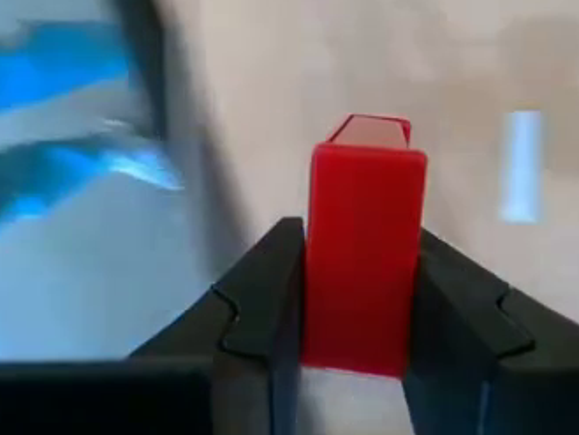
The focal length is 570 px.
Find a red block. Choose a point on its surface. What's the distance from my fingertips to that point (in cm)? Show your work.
Where the fingertips would meet: pixel (351, 242), depth ≈ 10.9 cm
Red block: pixel (370, 171), depth ≈ 8.2 cm
Ahead = object depth - fingertip depth = 8.2 - 10.9 = -2.7 cm
Right of the fingertips ≈ 0.0 cm
Down from the fingertips ≈ -1.5 cm
Total distance = √(ahead² + right² + down²) = √((-2.7)² + 0.0² + (-1.5)²) = 3.1 cm
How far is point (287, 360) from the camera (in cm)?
7.4
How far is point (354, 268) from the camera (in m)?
0.084
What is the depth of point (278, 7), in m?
0.251
